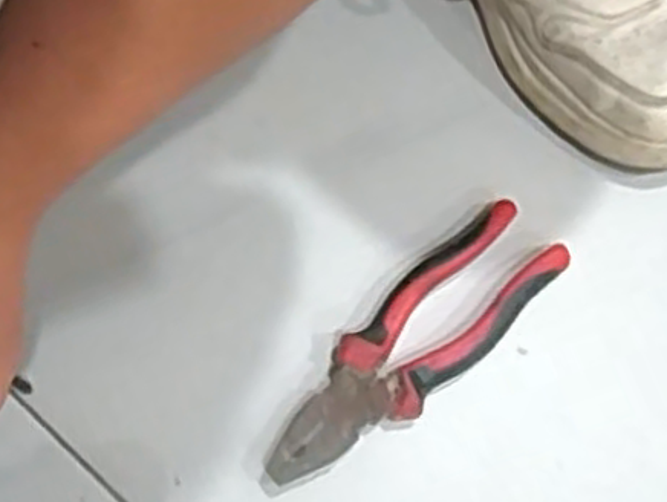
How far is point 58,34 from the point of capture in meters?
0.328

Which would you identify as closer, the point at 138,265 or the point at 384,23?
the point at 138,265

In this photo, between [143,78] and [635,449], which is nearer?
[143,78]

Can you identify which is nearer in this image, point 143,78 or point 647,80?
point 143,78

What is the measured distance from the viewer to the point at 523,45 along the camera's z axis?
58.6 cm

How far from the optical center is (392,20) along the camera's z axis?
0.622 metres

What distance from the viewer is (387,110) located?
0.604 meters

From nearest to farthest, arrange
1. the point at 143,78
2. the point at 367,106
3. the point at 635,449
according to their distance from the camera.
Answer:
the point at 143,78, the point at 635,449, the point at 367,106

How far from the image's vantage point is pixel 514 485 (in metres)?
0.533

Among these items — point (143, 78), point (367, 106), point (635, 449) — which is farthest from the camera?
point (367, 106)

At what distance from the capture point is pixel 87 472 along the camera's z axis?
51.5cm

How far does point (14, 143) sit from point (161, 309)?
0.221m

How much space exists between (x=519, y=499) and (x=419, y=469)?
2.01 inches

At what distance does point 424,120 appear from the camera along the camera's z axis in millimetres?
601

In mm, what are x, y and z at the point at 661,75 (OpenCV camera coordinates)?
(170, -91, 555)

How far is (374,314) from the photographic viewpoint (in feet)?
1.831

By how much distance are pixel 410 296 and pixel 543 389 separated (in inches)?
3.31

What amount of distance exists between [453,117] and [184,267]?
0.178 meters

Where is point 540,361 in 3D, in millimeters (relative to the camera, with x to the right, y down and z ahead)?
(108, 58, 553)

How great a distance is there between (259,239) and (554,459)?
19.2 cm

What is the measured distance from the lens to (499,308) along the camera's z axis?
1.786 feet

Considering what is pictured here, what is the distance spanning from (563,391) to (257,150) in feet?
0.696

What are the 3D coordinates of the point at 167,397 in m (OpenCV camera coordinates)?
(-0.087, 0.076, 0.532)
